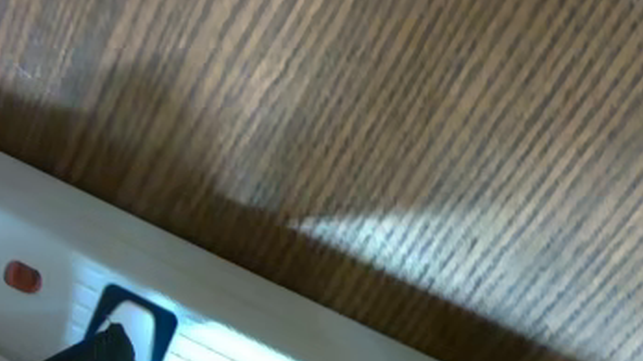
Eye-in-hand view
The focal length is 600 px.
depth of the point at (78, 163)
[centimeters] Use a full sentence. Answer: In this image, the depth of the point at (78, 163) is roughly 14 centimetres.
distance camera the point at (258, 41)
[centimeters] Use a full sentence. Answer: The depth of the point at (258, 41) is 11 centimetres.
How far away from the viewer does the point at (417, 161) sit, in centimeters? Use a full sentence. Answer: The range from the camera to the point at (417, 161) is 11 centimetres.
Tell me: the point at (6, 28) or the point at (466, 289), which is nearer the camera? Use a full sentence. Answer: Between the point at (6, 28) and the point at (466, 289), the one more in the foreground is the point at (466, 289).
How far apart are the point at (417, 161) and the point at (78, 163) in real space, point to point, in centimeters? Use a full sentence. Answer: The point at (417, 161) and the point at (78, 163) are 7 centimetres apart.
Guess how far the point at (176, 76) is from the lens. [centimeters] Use a full sentence. Answer: The z-distance from the camera to the point at (176, 76) is 12 centimetres.
At what distance from the camera does the point at (621, 286) appear, in centimeters? Use a full sentence. Answer: Seen from the camera, the point at (621, 286) lies at a depth of 10 centimetres.
I'm wondering how far the point at (176, 76) is from the point at (258, 41). [centimeters] Use a full sentence. Answer: The direct distance between the point at (258, 41) and the point at (176, 76) works out to 2 centimetres.
